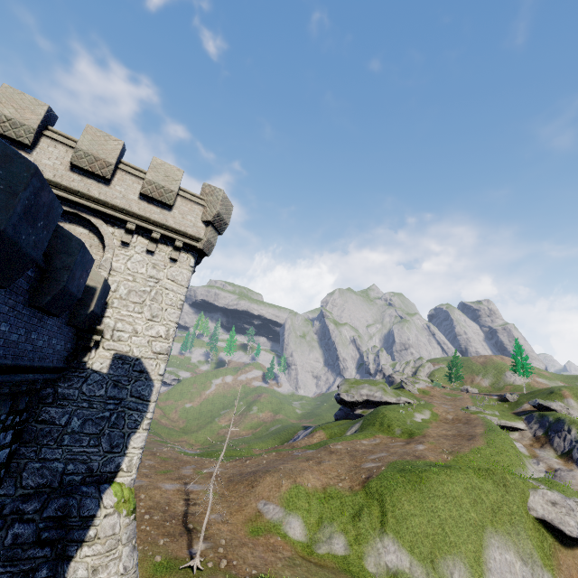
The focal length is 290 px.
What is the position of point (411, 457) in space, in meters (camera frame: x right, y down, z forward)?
(11.51, 15.84, 27.17)

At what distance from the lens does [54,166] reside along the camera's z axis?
11000 millimetres

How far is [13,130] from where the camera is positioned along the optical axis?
33.6ft

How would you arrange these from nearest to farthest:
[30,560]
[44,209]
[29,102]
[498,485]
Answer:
1. [44,209]
2. [30,560]
3. [29,102]
4. [498,485]

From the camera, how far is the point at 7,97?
10.2 meters

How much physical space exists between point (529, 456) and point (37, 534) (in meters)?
45.1

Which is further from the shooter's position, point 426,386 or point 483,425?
point 426,386

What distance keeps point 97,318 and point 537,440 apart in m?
52.3

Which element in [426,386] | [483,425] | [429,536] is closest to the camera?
[429,536]

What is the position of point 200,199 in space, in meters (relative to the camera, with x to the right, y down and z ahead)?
(-4.29, -4.37, 14.07)

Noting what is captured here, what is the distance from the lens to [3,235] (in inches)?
166

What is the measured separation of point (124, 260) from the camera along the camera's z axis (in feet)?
39.6

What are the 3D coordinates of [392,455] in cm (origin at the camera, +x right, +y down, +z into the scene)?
(1009, 1625, 2819)

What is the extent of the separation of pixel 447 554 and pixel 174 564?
17.0 meters

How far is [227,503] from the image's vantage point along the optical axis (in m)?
22.0

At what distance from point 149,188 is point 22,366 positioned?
8.26 meters

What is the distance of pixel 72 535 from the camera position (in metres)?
9.02

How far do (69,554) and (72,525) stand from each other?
0.71m

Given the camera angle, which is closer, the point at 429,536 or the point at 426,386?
the point at 429,536

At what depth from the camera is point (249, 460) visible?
102ft

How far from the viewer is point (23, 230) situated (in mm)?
4629

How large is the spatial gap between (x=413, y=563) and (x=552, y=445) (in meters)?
30.7

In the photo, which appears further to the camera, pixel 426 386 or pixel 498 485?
pixel 426 386
